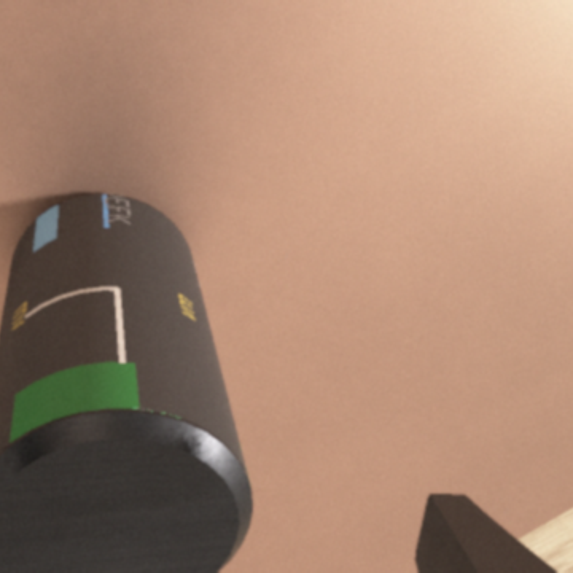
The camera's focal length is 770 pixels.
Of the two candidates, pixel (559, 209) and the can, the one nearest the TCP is the can.
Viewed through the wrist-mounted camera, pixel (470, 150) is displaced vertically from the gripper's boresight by 2.4 centimetres up.
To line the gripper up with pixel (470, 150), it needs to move 10.3 centimetres right.
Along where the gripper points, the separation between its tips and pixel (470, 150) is 15.4 centimetres.
